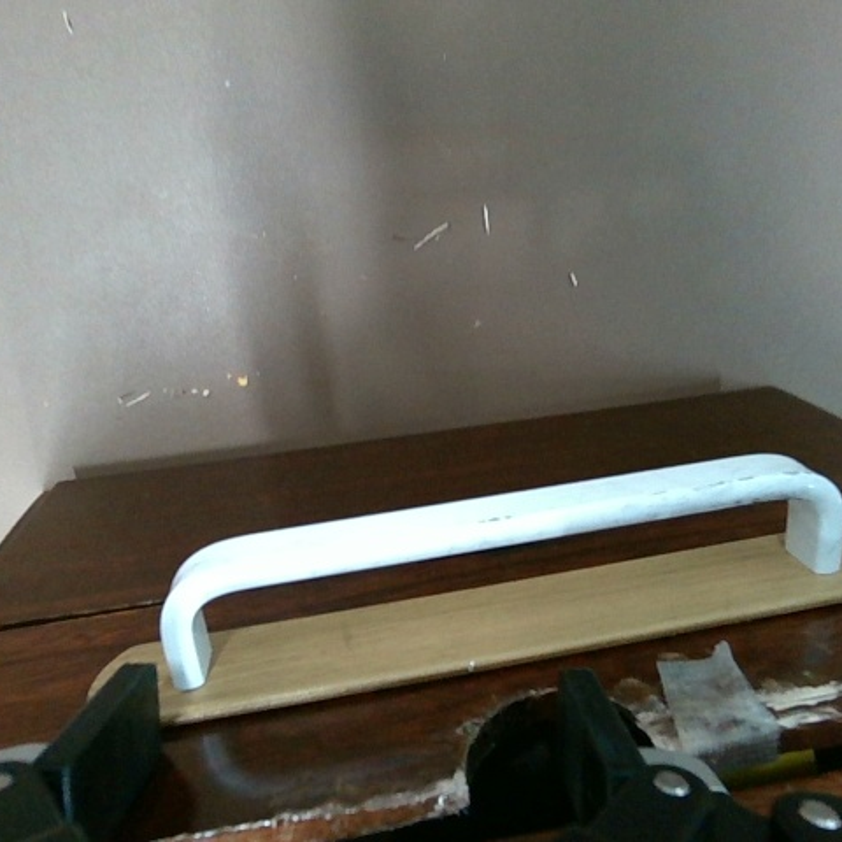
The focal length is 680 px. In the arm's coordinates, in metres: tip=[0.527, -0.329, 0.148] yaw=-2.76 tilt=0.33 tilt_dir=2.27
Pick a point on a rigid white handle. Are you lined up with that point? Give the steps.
Rigid white handle: at (371, 542)
Spot straight below the gripper: (345, 499)
Error right in the image ≈ 0.004 m
Error up in the image ≈ 0.038 m (as if seen from straight overhead; perspective puts the point's pixel below the landing spot)
Image right, in the arm's axes = (cos(yaw), sin(yaw)) = (cos(-2.76), sin(-2.76)) = (-0.928, -0.372)
Image up, in the arm's axes = (-sin(yaw), cos(yaw)) = (0.372, -0.928)
Move = error right × image right + error up × image up = 0.004 × (-0.928, -0.372) + 0.038 × (0.372, -0.928) = (0.010, -0.037) m
Target = tip + move = (0.527, -0.329) + (0.010, -0.037) = (0.537, -0.366) m
Length of the move = √(0.010² + (-0.037)²) = 0.038 m
Lined up (within 0.02 m)? 0.038 ≥ 0.02, so no
